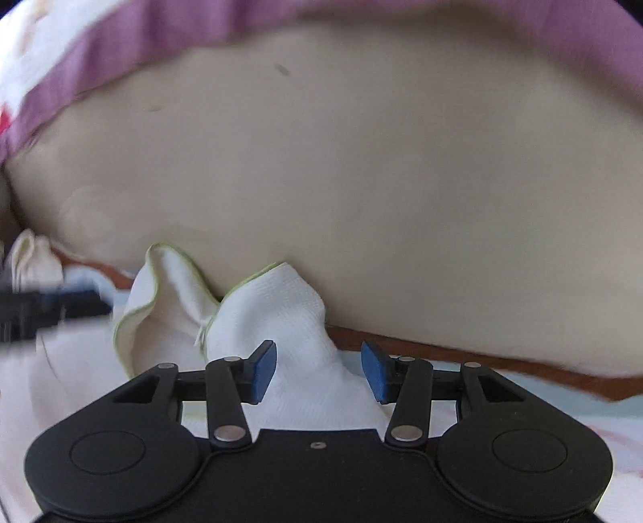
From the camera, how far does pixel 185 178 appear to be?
0.181m

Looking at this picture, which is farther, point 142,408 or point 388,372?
point 388,372

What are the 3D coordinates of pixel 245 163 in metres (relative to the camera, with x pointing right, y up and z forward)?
(-0.041, 0.065, 0.158)

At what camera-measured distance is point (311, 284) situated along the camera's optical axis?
20.9 centimetres

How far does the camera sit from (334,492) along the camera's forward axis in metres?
0.043

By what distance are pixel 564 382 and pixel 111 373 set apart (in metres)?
0.364

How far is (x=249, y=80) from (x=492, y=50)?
0.367 feet

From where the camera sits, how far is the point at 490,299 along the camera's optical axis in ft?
0.542

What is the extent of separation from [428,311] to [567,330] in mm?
108

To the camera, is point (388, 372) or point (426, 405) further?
point (388, 372)

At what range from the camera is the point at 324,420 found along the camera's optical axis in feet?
0.534

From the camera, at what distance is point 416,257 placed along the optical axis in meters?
0.166

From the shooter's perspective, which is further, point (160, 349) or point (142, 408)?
point (160, 349)

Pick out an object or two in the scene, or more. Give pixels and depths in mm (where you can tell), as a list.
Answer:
- white cloth (289, 322): 197 mm
- brown strip (482, 357)

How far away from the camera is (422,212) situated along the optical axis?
0.144 m

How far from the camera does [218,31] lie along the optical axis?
0.325 feet

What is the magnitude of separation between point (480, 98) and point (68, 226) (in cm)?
48.8

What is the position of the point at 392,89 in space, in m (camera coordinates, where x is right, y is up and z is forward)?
(0.032, 0.080, 0.106)
